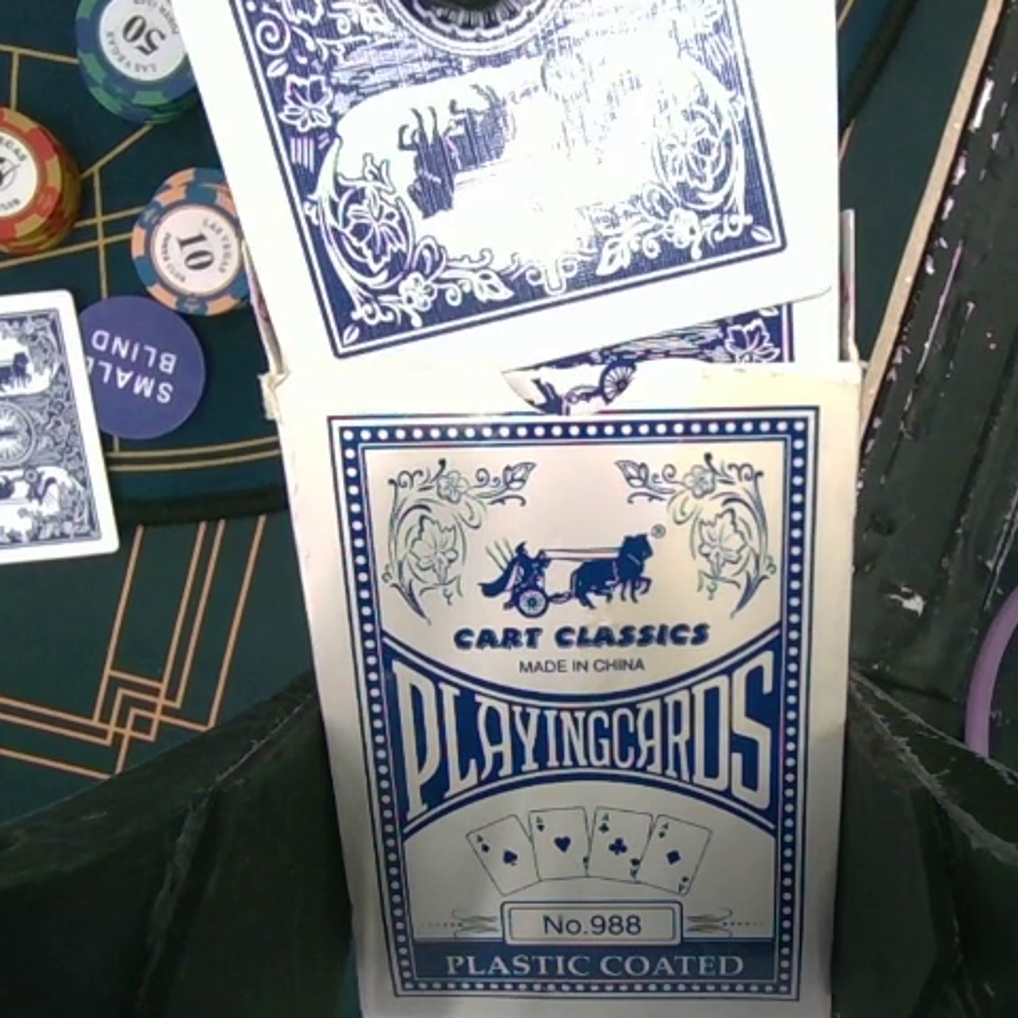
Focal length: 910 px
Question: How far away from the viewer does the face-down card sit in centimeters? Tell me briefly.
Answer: The camera is separated from the face-down card by 30.2 cm.

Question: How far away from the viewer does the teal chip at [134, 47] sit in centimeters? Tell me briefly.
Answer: The camera is separated from the teal chip at [134, 47] by 27.5 cm.

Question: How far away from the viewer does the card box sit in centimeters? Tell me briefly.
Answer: The camera is separated from the card box by 10.4 cm.

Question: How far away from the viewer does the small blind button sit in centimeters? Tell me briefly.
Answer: The camera is separated from the small blind button by 30.1 cm.

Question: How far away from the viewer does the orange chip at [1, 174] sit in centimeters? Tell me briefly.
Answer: The camera is separated from the orange chip at [1, 174] by 27.8 cm.

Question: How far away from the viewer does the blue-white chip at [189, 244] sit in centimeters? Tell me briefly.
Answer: The camera is separated from the blue-white chip at [189, 244] by 28.5 cm.

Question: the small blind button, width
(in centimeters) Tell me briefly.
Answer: The true width of the small blind button is 3.9 cm.

